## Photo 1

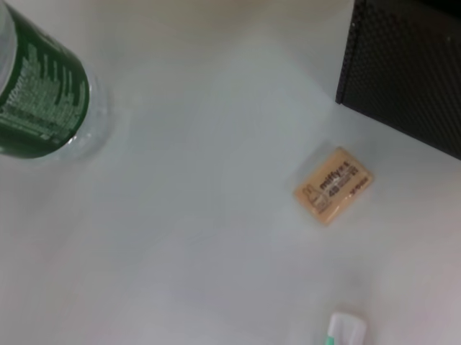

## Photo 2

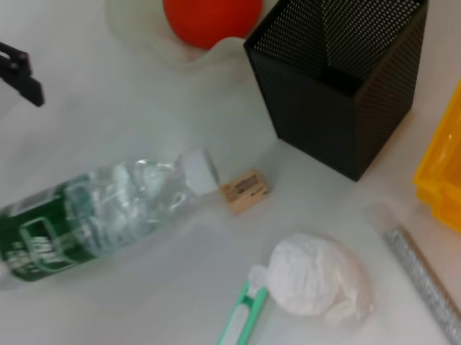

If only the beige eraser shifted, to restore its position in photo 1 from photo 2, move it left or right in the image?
right

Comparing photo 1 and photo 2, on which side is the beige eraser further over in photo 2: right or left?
left

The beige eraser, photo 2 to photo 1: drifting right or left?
right

